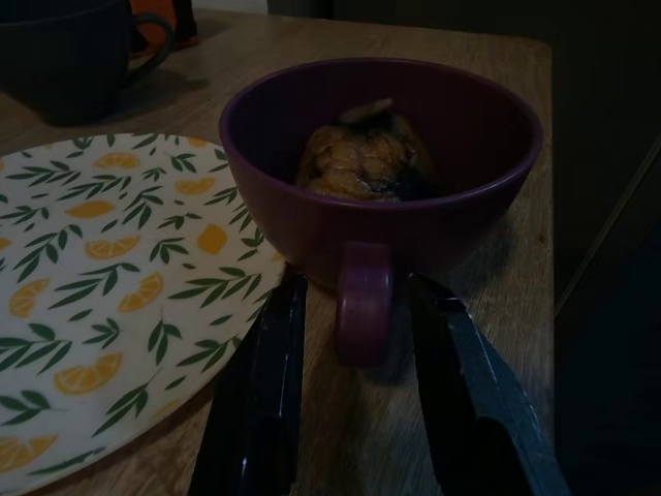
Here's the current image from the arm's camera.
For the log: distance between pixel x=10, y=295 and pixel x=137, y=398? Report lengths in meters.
They're about 0.078 m apart.
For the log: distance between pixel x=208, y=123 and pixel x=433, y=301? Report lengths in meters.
They're about 0.235 m apart.
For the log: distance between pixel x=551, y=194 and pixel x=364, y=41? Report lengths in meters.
They're about 0.267 m apart.
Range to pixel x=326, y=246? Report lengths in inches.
Roughly 4.7 in.
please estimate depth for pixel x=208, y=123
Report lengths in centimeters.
About 27.8 cm from the camera.
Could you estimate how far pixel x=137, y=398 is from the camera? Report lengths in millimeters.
That's 127 mm.
